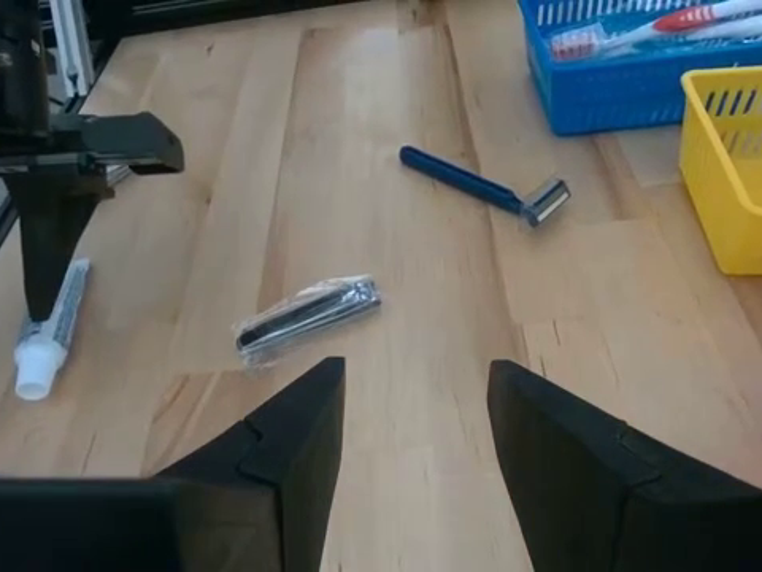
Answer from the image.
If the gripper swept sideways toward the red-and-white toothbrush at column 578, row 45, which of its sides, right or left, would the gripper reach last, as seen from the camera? Right
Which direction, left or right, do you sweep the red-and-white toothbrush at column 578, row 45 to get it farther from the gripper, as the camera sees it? Right
